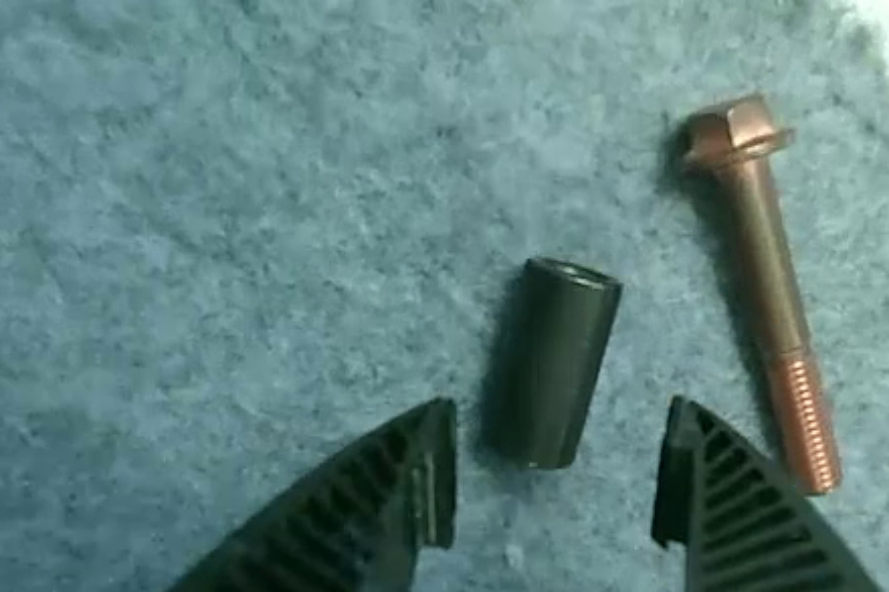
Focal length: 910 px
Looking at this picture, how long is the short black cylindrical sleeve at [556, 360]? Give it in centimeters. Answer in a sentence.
The longest visible dimension of the short black cylindrical sleeve at [556, 360] is 3.6 cm.

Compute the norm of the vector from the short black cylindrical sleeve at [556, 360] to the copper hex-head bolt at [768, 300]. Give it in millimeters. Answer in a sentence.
The estimated distance from the copper hex-head bolt at [768, 300] to the short black cylindrical sleeve at [556, 360] is 40 mm.

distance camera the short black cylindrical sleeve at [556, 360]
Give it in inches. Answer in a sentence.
Along the camera's viewing axis, the short black cylindrical sleeve at [556, 360] is 6.2 in out.

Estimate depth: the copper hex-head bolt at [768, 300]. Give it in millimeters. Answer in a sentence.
The copper hex-head bolt at [768, 300] appears at a camera distance of 164 mm.

